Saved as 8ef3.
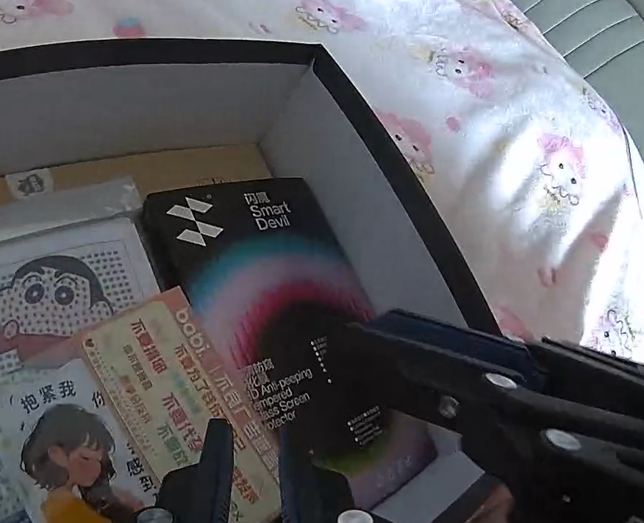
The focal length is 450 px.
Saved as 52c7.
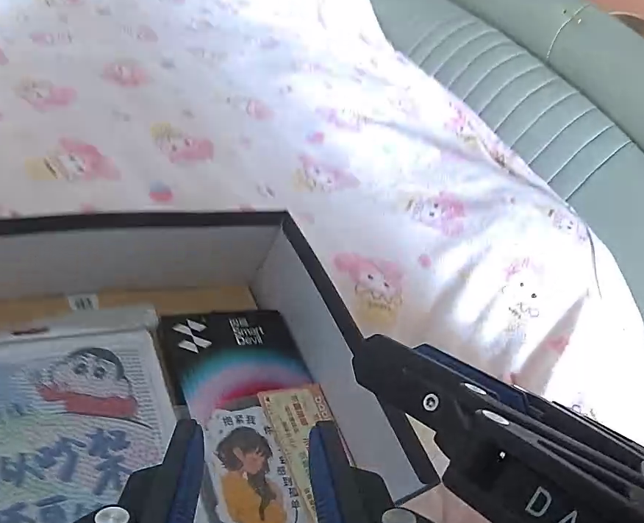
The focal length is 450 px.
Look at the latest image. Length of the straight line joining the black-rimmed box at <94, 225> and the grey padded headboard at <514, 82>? Straight line: 982mm.
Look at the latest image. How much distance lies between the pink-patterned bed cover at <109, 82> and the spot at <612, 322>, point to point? Roughly 902mm.
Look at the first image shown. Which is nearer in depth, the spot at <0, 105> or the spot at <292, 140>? It looks like the spot at <0, 105> is nearer.
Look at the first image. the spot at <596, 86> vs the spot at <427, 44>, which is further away The spot at <596, 86> is more distant.
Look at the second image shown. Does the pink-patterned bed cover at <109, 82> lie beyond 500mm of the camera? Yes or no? yes
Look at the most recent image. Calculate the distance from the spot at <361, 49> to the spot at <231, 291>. It's about 938mm.
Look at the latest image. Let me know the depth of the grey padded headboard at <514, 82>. Approximately 941mm.
